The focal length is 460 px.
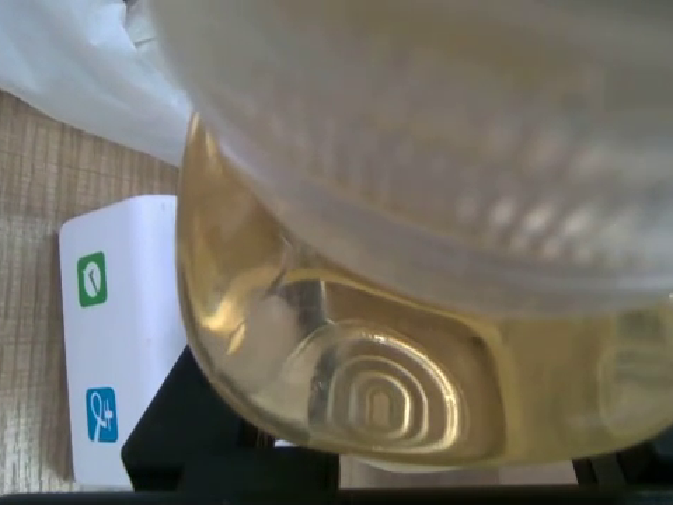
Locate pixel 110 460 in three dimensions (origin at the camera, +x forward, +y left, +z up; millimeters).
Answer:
(155, 75, -69)

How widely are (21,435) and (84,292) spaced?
5.2 centimetres

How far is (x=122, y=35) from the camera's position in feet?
0.44

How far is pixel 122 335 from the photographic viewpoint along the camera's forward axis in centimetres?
15.4

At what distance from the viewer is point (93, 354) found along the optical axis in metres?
0.16

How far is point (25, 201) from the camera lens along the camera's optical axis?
0.18 meters

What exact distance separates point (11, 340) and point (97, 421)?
0.04 metres

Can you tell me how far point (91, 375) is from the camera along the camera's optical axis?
0.525 ft

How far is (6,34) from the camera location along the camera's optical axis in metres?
0.14

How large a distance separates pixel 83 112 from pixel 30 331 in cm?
7.9

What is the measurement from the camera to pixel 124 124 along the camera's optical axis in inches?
6.37

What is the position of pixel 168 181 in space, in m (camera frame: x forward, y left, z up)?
(0.226, 0.080, 0.034)

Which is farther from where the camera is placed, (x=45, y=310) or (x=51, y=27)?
(x=45, y=310)

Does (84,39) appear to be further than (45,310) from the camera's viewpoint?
No

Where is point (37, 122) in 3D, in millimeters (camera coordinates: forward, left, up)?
(184, 116, 50)

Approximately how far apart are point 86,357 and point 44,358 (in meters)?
0.02

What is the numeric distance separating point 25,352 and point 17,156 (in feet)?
0.24

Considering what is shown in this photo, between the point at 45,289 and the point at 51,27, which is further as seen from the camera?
the point at 45,289

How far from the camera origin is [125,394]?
0.15 meters

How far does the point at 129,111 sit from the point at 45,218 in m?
0.06

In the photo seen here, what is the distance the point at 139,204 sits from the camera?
0.516 ft
